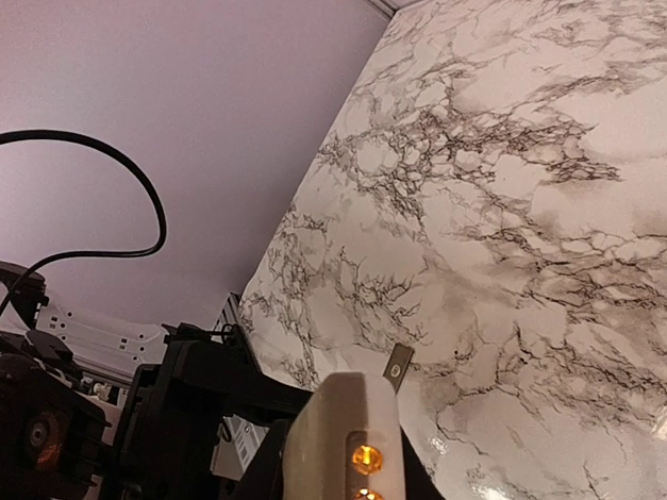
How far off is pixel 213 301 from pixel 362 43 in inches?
25.70

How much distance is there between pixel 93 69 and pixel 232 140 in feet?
1.03

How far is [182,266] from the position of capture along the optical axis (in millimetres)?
704

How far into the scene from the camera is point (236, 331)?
0.64 metres

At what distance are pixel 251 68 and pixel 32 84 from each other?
0.44 m

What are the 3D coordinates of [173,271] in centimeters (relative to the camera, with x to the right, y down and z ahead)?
(-32.6, 4.5, 70.1)

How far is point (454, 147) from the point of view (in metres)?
0.37

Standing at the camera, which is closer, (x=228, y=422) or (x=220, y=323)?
(x=228, y=422)

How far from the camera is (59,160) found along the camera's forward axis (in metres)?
0.54

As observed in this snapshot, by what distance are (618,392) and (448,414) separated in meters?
0.13

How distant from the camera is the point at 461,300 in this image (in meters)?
0.29

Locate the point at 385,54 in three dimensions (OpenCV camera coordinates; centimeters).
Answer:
(9.8, -35.8, 60.5)

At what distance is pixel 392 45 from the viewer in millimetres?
602

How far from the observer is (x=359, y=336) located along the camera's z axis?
15.09 inches

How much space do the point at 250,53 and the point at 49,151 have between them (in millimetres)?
436

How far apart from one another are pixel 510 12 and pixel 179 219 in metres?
0.66

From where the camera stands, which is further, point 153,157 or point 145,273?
point 145,273

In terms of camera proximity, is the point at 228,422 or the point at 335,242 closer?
the point at 335,242

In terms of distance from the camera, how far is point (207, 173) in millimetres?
671

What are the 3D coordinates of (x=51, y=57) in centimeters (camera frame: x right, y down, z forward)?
(-52.1, -35.7, 47.3)

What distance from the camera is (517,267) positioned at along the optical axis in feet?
0.85

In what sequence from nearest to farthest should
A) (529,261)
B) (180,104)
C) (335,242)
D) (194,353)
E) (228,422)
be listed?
(194,353)
(529,261)
(335,242)
(228,422)
(180,104)

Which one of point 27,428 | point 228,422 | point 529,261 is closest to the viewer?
point 27,428
